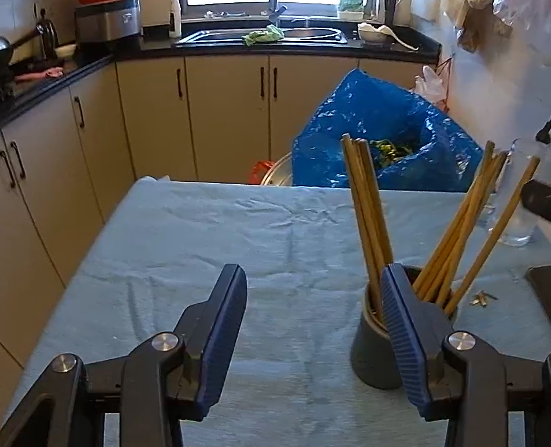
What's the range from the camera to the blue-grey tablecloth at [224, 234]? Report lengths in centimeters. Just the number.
50
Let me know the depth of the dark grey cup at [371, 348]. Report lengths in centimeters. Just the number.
28
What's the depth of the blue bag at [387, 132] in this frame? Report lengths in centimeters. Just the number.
81
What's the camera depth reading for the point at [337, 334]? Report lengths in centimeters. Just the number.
36
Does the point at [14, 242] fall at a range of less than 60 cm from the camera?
No.
